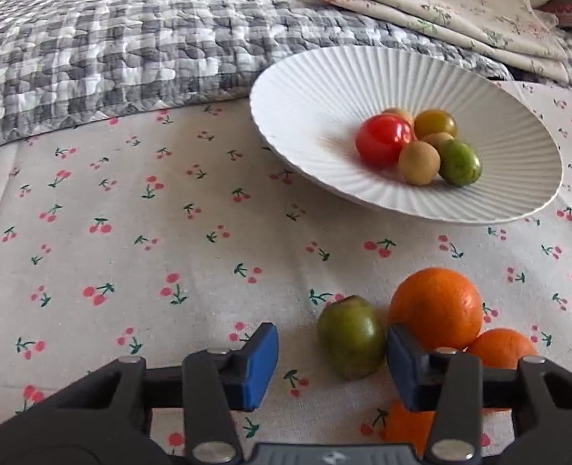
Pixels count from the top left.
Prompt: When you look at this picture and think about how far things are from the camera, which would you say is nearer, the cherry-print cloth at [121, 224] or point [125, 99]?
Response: the cherry-print cloth at [121, 224]

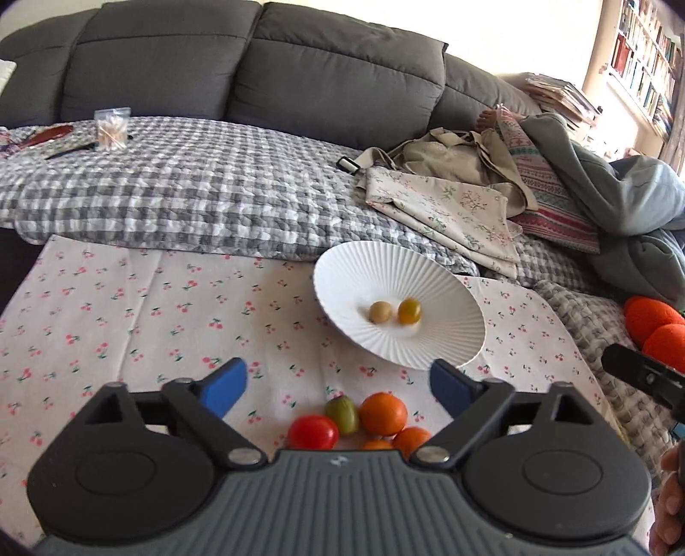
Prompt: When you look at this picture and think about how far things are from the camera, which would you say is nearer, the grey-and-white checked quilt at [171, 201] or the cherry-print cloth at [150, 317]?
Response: the cherry-print cloth

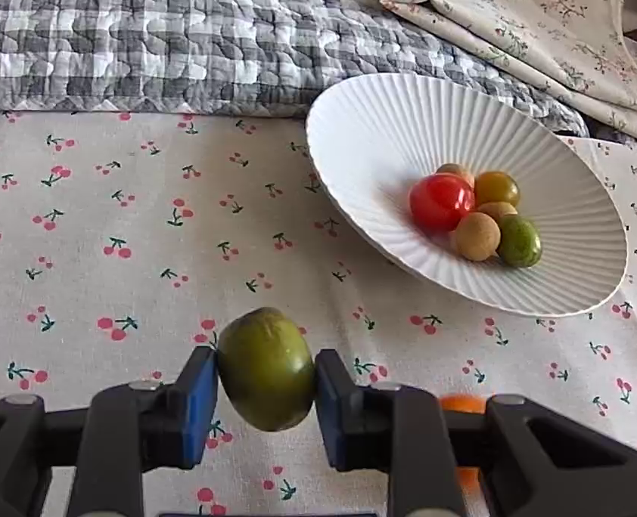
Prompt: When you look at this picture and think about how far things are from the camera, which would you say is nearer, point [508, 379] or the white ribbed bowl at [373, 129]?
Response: point [508, 379]

